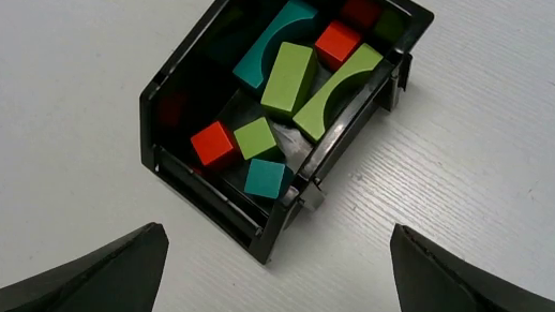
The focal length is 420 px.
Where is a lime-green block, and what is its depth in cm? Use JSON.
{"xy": [365, 58], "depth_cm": 29.3}
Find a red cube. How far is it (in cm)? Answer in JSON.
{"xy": [215, 145], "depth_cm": 30.2}
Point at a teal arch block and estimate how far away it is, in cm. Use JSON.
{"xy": [294, 24], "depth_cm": 30.8}
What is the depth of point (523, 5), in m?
0.307
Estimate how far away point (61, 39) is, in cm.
37.5
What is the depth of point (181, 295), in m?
0.316
